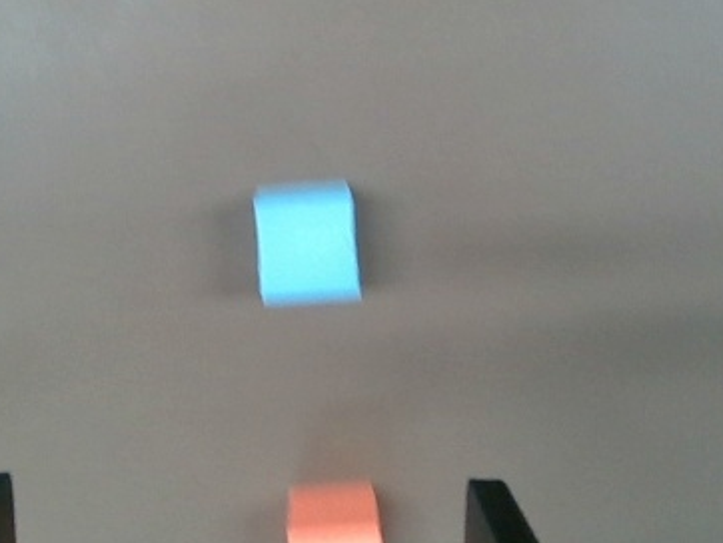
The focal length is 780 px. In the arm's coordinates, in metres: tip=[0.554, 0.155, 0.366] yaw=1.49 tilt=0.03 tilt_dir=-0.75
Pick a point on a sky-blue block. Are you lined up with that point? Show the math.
Sky-blue block: pixel (308, 266)
Going straight down, the gripper lands at: (285, 241)
Error right in the image ≈ 0.014 m
Error up in the image ≈ -0.016 m
Image right, in the arm's axes = (cos(yaw), sin(yaw)) = (cos(1.49), sin(1.49)) = (0.081, 0.997)
Image up, in the arm's axes = (-sin(yaw), cos(yaw)) = (-0.997, 0.081)
Move = error right × image right + error up × image up = 0.014 × (0.081, 0.997) + (-0.016) × (-0.997, 0.081) = (0.017, 0.013) m
Target = tip + move = (0.554, 0.155) + (0.017, 0.013) = (0.571, 0.168) m
Distance to move = √(0.017² + 0.013²) = 0.021 m
Lined up (within 0.02 m)? 0.021 ≥ 0.02, so no
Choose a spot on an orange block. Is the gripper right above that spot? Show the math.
Orange block: pixel (336, 530)
Going straight down, the gripper lands at: (285, 241)
Error right in the image ≈ 0.031 m
Error up in the image ≈ -0.195 m
Image right, in the arm's axes = (cos(yaw), sin(yaw)) = (cos(1.49), sin(1.49)) = (0.081, 0.997)
Image up, in the arm's axes = (-sin(yaw), cos(yaw)) = (-0.997, 0.081)
Move = error right × image right + error up × image up = 0.031 × (0.081, 0.997) + (-0.195) × (-0.997, 0.081) = (0.197, 0.015) m
Target = tip + move = (0.554, 0.155) + (0.197, 0.015) = (0.751, 0.170) m
Distance to move = √(0.197² + 0.015²) = 0.198 m
Lined up (within 0.02 m)? 0.198 ≥ 0.02, so no
